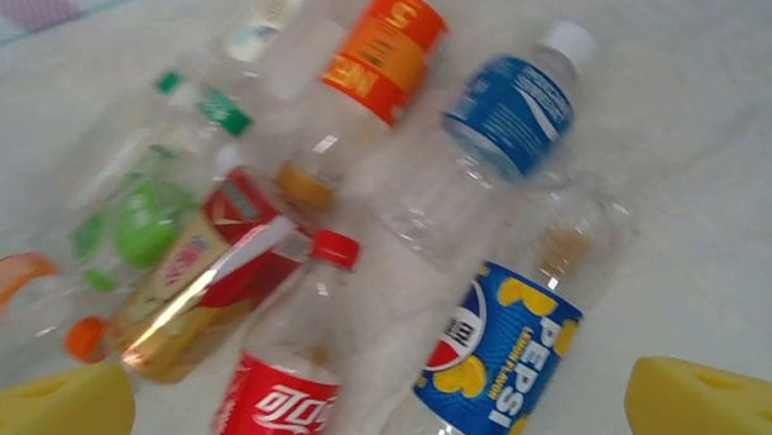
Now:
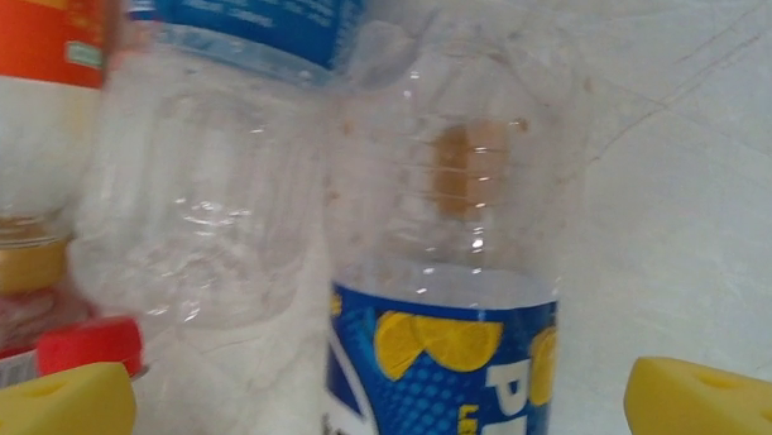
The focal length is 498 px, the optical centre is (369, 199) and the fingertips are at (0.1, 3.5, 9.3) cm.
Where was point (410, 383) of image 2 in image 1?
[508, 309]
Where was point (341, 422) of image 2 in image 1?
[465, 319]
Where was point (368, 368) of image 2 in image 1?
[491, 297]
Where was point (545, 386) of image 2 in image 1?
[562, 348]
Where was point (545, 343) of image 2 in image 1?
[569, 328]
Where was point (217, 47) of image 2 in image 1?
[483, 145]
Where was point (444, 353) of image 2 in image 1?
[528, 303]
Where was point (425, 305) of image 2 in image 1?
[529, 280]
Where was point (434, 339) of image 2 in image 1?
[526, 296]
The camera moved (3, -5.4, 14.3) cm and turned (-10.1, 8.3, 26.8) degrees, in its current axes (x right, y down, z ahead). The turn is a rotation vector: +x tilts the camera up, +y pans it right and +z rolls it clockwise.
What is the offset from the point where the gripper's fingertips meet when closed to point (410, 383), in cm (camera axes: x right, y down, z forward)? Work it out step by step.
Same point in image 1: (508, 309)
Lens distortion: small
Corrected for the turn = (508, 309) rotated by (10.1, -8.3, -26.8) degrees = (447, 166)
Shift in y = 166 - 383 = -217 px
Pixels from centre = 166 - 199 = -33 px
Depth = (focal length * move down - pixels from centre * move ahead) / shift = (498 * (-5.4) - (-33) * 14.3) / (-217) = (-2689.2 - (-471.9)) / (-217) = -2217.3 / (-217) = 10.2 cm
Right of the camera = (x - centre x) * depth / focal length = (410 - 369) * 10.2 / 498 = 0.8 cm
Down from the camera = (y - centre y) * depth / focal length = (383 - 199) * 10.2 / 498 = 3.8 cm
From the fingertips = (right, down, depth) - fingertips = (0.8, 3.8, 10.2) - (0.1, 3.5, 9.3) = (0.7, 0.3, 0.9) cm
Would the fingertips close on that exact spot? maybe
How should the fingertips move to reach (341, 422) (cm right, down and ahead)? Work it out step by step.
Same point in image 1: (465, 319)
Lens distortion: small
Corrected for the turn = (465, 319) rotated by (10.1, -8.3, -26.8) degrees = (415, 193)
Shift in y = 193 - 422 = -229 px
Pixels from centre = 193 - 199 = -6 px
Depth = (focal length * move down - pixels from centre * move ahead) / shift = (498 * (-5.4) - (-6) * 14.3) / (-229) = (-2689.2 - (-85.8)) / (-229) = -2603.4 / (-229) = 11.4 cm
Right of the camera = (x - centre x) * depth / focal length = (341 - 369) * 11.4 / 498 = -0.6 cm
Down from the camera = (y - centre y) * depth / focal length = (422 - 199) * 11.4 / 498 = 5.1 cm
From the fingertips = (right, down, depth) - fingertips = (-0.6, 5.1, 11.4) - (0.1, 3.5, 9.3) = (-0.7, 1.6, 2.1) cm
Would the fingertips close on that exact spot? no
